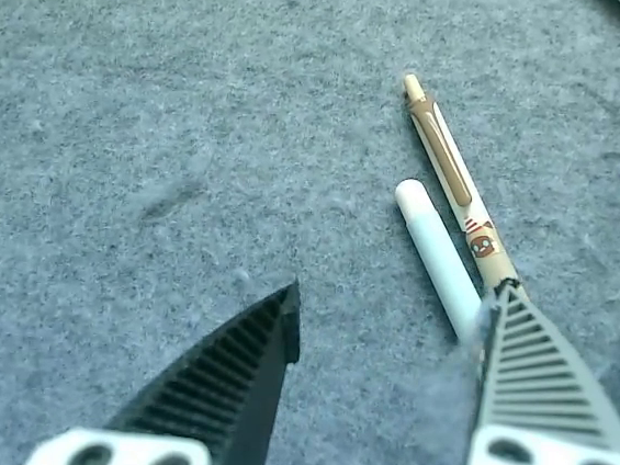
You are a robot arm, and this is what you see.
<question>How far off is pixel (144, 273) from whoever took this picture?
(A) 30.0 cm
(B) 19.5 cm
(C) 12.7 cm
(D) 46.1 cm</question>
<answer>(B) 19.5 cm</answer>
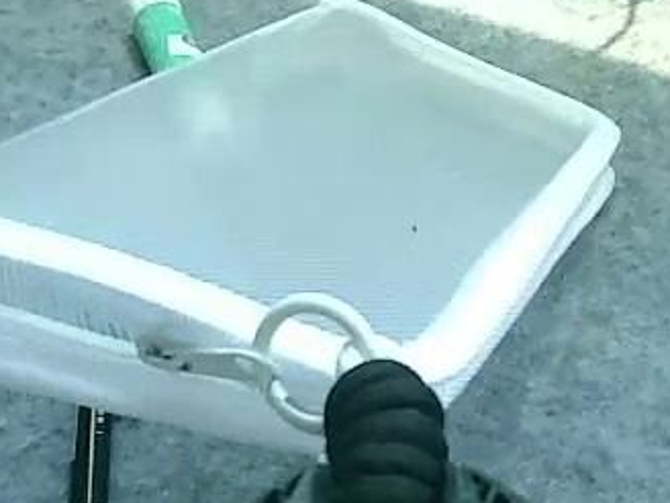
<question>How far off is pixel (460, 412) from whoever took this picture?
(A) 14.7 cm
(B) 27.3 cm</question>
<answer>(B) 27.3 cm</answer>
